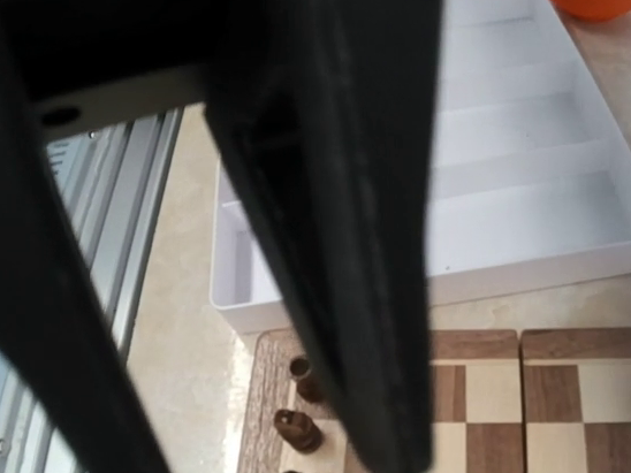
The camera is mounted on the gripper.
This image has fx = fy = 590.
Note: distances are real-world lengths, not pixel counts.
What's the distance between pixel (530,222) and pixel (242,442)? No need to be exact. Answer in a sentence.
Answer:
It's about 22 cm.
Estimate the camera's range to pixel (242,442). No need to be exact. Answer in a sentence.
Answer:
I'd estimate 30 cm.
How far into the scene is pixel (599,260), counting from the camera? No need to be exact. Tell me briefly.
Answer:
About 31 cm.
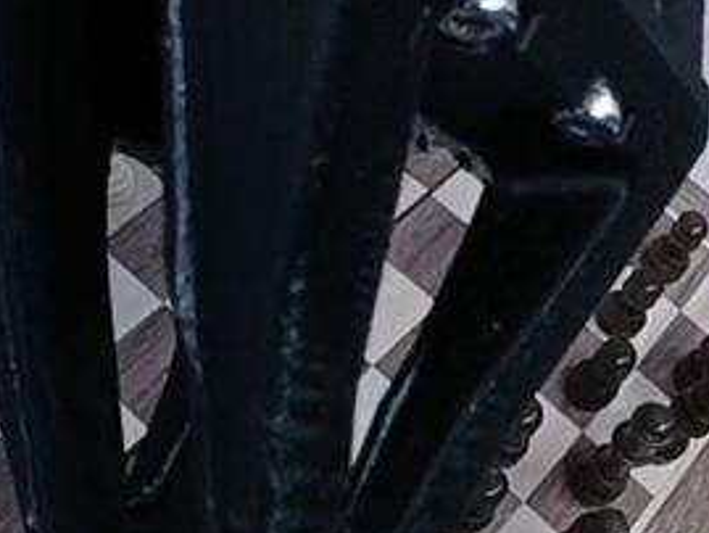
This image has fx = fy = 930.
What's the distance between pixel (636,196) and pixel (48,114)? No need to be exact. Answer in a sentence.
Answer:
It's about 6 cm.
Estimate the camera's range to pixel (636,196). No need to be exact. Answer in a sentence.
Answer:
I'd estimate 9 cm.
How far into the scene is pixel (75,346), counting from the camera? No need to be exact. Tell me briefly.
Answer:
About 9 cm.
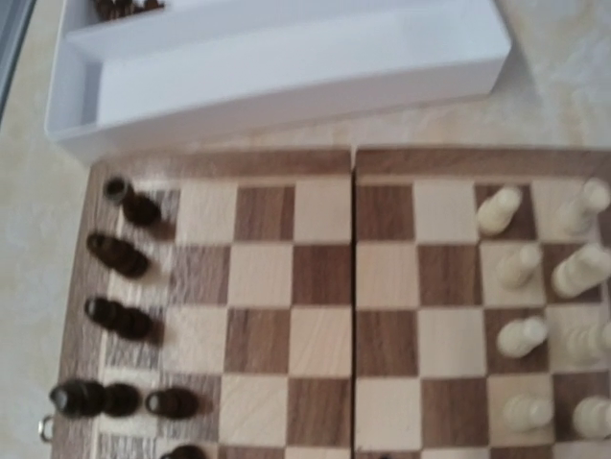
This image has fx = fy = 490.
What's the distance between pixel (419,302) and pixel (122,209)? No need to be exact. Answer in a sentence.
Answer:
It's about 16 cm.
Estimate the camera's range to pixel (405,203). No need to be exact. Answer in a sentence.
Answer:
I'd estimate 23 cm.
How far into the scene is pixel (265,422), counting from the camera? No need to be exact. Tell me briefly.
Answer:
About 21 cm.
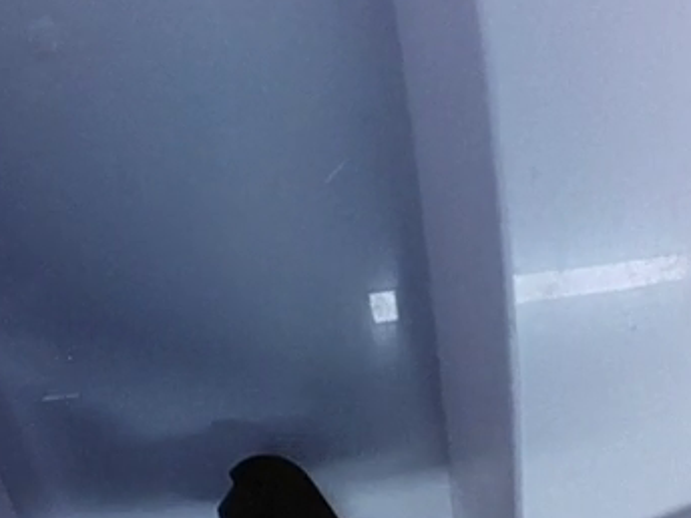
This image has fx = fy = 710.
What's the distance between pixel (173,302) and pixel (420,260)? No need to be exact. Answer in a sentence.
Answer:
It's about 4 cm.
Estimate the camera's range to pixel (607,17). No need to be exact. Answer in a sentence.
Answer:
I'd estimate 10 cm.
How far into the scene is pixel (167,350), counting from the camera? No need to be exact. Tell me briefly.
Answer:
About 11 cm.
